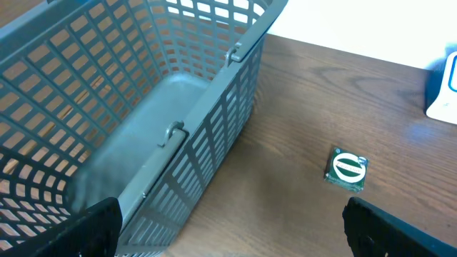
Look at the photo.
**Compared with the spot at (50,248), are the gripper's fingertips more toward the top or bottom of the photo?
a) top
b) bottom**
a

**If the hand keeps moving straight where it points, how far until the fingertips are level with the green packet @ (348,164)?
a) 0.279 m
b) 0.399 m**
a

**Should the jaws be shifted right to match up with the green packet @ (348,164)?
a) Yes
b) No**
a

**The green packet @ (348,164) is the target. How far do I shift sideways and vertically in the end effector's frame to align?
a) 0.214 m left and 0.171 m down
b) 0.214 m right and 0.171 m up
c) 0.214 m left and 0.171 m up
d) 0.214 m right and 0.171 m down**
d

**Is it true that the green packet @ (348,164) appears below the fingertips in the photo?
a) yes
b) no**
b

